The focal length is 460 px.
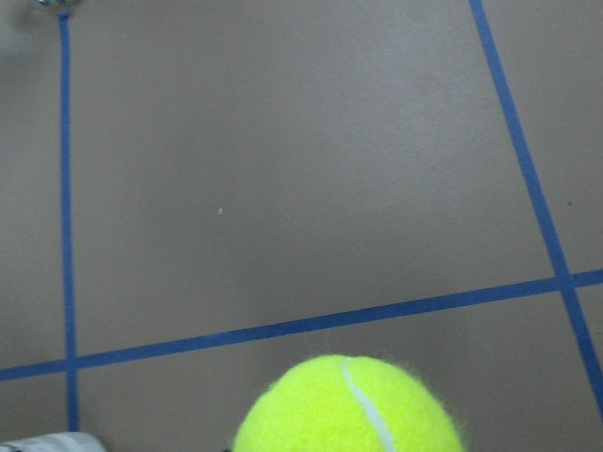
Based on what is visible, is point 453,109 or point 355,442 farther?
point 453,109

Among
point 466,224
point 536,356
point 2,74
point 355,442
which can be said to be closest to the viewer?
point 355,442

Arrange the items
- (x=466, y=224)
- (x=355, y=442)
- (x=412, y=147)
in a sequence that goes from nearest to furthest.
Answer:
1. (x=355, y=442)
2. (x=466, y=224)
3. (x=412, y=147)

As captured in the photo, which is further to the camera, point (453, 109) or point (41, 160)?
point (41, 160)

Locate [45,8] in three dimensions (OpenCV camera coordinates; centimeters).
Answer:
(-27.9, -23.7, 49.3)

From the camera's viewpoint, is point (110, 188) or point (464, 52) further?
point (110, 188)

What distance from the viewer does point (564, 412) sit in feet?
1.017

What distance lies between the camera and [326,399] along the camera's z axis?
4.87 inches

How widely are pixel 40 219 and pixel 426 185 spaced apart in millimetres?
351

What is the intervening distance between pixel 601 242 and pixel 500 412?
144mm

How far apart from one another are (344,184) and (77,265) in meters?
0.248

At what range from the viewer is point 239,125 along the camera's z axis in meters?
0.413

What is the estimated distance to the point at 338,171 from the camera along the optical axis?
0.384m

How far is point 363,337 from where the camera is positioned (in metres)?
0.346

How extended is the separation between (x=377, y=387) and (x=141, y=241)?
320 millimetres

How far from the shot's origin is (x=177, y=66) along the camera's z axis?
441 millimetres

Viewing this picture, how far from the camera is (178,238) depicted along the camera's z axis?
1.299ft

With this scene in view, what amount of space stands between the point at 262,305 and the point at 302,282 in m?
0.037

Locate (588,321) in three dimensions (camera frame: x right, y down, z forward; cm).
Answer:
(20.3, 6.7, 32.1)

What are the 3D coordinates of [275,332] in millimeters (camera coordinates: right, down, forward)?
(-20, 84, 360)

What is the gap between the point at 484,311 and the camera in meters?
0.335

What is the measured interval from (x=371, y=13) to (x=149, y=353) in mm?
358

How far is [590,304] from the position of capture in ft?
1.061
